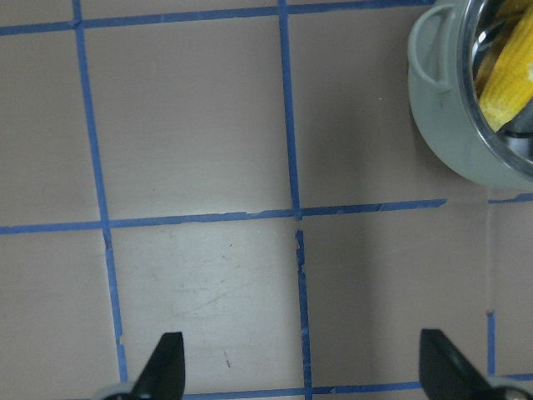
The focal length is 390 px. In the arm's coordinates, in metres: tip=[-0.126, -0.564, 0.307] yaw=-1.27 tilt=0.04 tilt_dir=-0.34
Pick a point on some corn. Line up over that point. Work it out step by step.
Corn: at (508, 92)
Going straight down, the gripper lands at: (275, 226)
Error right in the picture ≈ 0.229 m
Error up in the picture ≈ 0.140 m
Picture right, in the arm's axes = (cos(yaw), sin(yaw)) = (cos(-1.27), sin(-1.27)) = (0.296, -0.955)
Picture up, in the arm's axes = (-sin(yaw), cos(yaw)) = (0.955, 0.296)
Move = error right · picture right + error up · picture up = 0.229 · (0.296, -0.955) + 0.140 · (0.955, 0.296) = (0.201, -0.177) m
New position = tip + move = (-0.126, -0.564) + (0.201, -0.177) = (0.075, -0.741) m
Length of the move = √(0.201² + (-0.177)²) = 0.268 m
Lined up before the move (within 0.02 m)? 0.268 ≥ 0.02, so no
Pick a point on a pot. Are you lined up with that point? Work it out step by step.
Pot: at (452, 37)
Going straight down, the gripper lands at: (275, 226)
Error right in the picture ≈ 0.152 m
Error up in the picture ≈ 0.179 m
Picture right, in the arm's axes = (cos(yaw), sin(yaw)) = (cos(-1.27), sin(-1.27)) = (0.296, -0.955)
Picture up, in the arm's axes = (-sin(yaw), cos(yaw)) = (0.955, 0.296)
Move = error right · picture right + error up · picture up = 0.152 · (0.296, -0.955) + 0.179 · (0.955, 0.296) = (0.216, -0.092) m
New position = tip + move = (-0.126, -0.564) + (0.216, -0.092) = (0.090, -0.656) m
Length of the move = √(0.216² + (-0.092)²) = 0.235 m
Lined up (within 0.02 m)? 0.235 ≥ 0.02, so no
